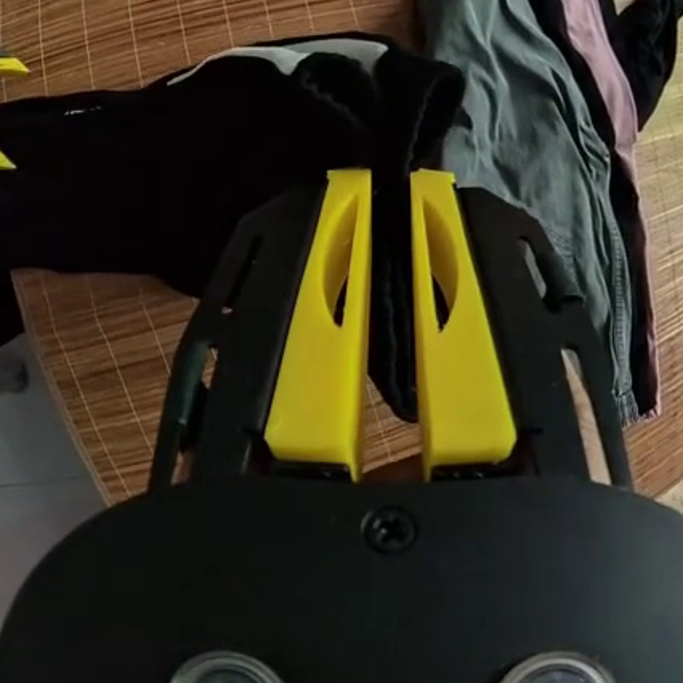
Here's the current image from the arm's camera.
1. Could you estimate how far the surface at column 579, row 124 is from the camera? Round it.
About 0.51 m.
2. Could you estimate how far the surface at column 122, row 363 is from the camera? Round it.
About 0.56 m.
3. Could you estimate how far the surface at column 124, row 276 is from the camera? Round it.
About 0.53 m.
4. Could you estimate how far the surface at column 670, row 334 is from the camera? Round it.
About 0.71 m.
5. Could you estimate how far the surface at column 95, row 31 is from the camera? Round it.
About 0.44 m.
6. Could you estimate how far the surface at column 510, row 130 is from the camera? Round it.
About 0.53 m.
